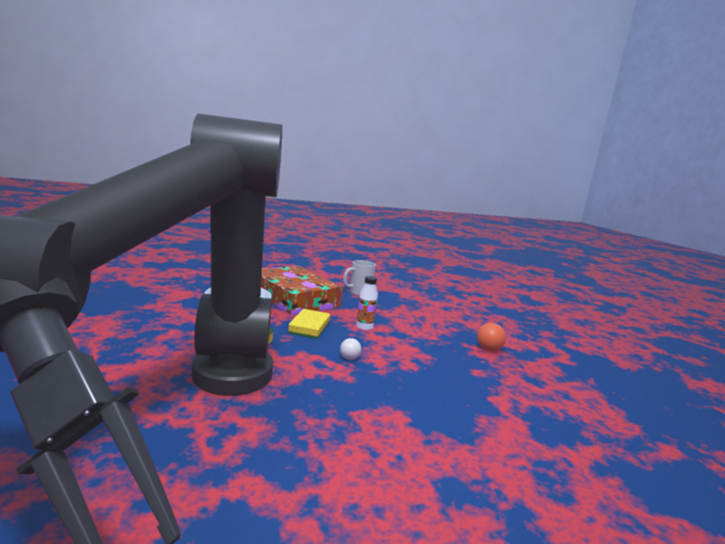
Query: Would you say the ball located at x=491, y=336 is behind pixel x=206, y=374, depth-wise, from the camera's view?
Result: yes
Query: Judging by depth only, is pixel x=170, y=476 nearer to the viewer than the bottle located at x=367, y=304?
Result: yes
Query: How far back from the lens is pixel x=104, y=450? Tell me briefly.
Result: The picture puts pixel x=104, y=450 at a depth of 0.596 meters.
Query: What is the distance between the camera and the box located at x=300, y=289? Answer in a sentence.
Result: The camera is separated from the box located at x=300, y=289 by 1.161 meters.
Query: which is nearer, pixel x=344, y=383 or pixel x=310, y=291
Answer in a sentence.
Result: Of the two, pixel x=344, y=383 and pixel x=310, y=291, the one nearest the camera is pixel x=344, y=383.
